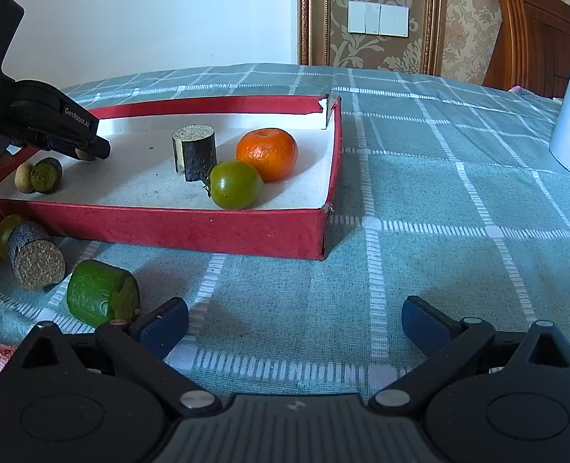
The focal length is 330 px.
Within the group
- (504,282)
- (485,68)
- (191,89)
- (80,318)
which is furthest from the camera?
(485,68)

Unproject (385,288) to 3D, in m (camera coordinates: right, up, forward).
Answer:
(0.052, -0.030, 0.166)

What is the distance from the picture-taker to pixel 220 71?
0.557 meters

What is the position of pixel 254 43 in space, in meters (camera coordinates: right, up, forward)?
(-0.087, 0.508, 0.796)

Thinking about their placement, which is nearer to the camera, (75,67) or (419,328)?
(419,328)

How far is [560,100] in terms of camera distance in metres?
0.787

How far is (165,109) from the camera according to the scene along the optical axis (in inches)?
12.75

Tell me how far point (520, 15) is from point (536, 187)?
0.884 m

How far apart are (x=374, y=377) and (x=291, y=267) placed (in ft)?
0.248

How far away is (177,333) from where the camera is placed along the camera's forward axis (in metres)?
0.116

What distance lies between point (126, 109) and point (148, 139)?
0.192ft

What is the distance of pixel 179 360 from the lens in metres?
0.135

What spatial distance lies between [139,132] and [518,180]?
0.391 meters

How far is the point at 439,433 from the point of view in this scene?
4.4cm

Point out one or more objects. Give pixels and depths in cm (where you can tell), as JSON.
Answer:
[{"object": "bed", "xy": [453, 202], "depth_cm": 22.5}, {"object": "small pale fruit", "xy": [24, 178], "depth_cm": 23.5}, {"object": "small green fruit", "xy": [9, 231]}, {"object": "green cut fruit", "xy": [101, 292], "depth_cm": 13.2}]

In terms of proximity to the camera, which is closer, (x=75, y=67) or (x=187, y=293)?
(x=187, y=293)

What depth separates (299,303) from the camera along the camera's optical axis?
6.32 inches

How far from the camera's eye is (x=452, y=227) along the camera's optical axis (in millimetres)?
203
